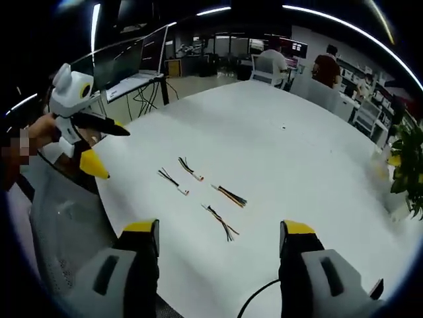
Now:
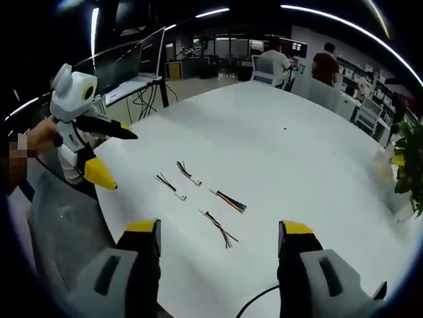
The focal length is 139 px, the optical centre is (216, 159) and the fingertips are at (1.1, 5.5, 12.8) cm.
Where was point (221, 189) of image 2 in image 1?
[222, 184]
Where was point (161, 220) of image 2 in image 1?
[160, 219]
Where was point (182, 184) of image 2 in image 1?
[184, 179]
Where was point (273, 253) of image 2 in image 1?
[274, 251]
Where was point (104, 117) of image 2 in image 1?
[99, 115]
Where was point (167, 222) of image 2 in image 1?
[169, 217]
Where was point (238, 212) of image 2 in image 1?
[239, 207]
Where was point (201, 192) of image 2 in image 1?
[203, 187]
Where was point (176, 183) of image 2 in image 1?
[178, 178]
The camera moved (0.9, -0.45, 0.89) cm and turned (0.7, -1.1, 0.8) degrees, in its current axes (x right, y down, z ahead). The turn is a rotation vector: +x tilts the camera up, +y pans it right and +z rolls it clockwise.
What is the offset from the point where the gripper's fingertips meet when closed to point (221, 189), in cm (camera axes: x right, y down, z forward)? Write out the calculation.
Same point in image 1: (222, 184)
Lens distortion: small
With the camera's turn undone = (222, 184) rotated by (-0.7, 1.1, -0.8) degrees = (225, 186)
Parallax in x = 225 - 221 = 4 px, too small to triangulate
Depth ≈ 28.3 cm
Right of the camera = (x - centre x) * depth / focal length = (221 - 216) * 28.3 / 139 = 1.0 cm
Down from the camera = (y - centre y) * depth / focal length = (189 - 159) * 28.3 / 139 = 6.1 cm
From the fingertips = (right, down, depth) - fingertips = (1.0, 6.1, 28.3) - (1.1, 5.5, 12.8) = (-0.1, 0.6, 15.5) cm
Would closing now pinch that exact spot? no
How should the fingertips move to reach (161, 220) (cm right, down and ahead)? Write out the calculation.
Same point in image 1: (160, 219)
Lens distortion: too large to triangulate
Depth ≈ 23.0 cm
Right of the camera ≈ -10.4 cm
Down from the camera ≈ 11.5 cm
From the fingertips = (right, down, depth) - fingertips = (-10.4, 11.5, 23.0) - (1.1, 5.5, 12.8) = (-11.5, 6.0, 10.2) cm
Would closing now pinch that exact spot? no
